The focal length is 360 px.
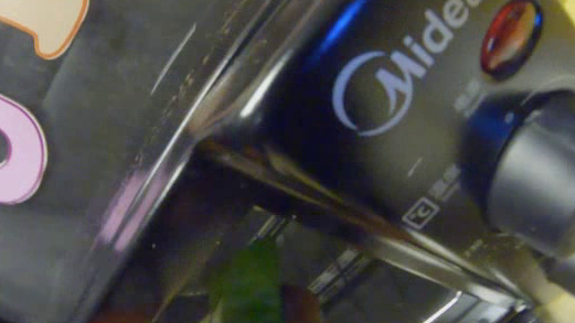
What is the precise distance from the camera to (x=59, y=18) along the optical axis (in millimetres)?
406

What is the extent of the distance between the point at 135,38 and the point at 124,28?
0.03 metres

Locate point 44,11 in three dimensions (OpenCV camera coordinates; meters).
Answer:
(-0.340, -0.258, 0.392)

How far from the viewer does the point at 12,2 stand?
0.36 metres

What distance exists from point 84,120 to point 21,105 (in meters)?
0.11

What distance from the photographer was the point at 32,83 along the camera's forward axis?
428 mm

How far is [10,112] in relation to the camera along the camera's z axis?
16.56 inches

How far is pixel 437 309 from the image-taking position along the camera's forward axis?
17.9 cm

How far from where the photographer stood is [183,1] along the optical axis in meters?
0.45

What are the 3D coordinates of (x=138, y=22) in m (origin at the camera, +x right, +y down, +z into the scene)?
(-0.206, -0.232, 0.450)

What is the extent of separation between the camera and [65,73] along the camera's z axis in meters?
0.45

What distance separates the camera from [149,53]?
0.47 meters

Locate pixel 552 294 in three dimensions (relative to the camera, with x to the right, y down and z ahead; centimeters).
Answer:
(13.5, 7.2, 13.2)

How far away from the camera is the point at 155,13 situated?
0.45 meters
